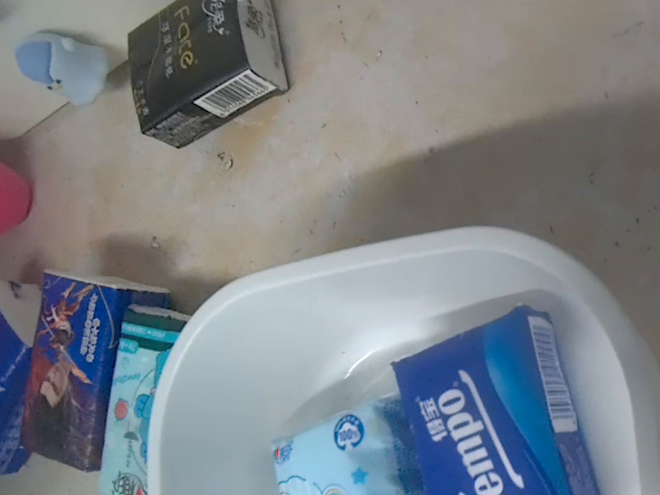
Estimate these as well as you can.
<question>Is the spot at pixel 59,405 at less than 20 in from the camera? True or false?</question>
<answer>true</answer>
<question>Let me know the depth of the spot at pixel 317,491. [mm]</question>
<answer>About 215 mm.</answer>
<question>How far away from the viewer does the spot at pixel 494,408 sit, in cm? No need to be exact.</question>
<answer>18 cm from the camera.</answer>
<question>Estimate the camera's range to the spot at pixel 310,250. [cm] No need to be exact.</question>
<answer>Close to 29 cm.</answer>
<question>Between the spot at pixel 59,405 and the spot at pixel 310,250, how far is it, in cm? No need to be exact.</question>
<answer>~12 cm</answer>
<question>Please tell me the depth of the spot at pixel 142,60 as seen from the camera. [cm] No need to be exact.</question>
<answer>Its depth is about 33 cm.</answer>
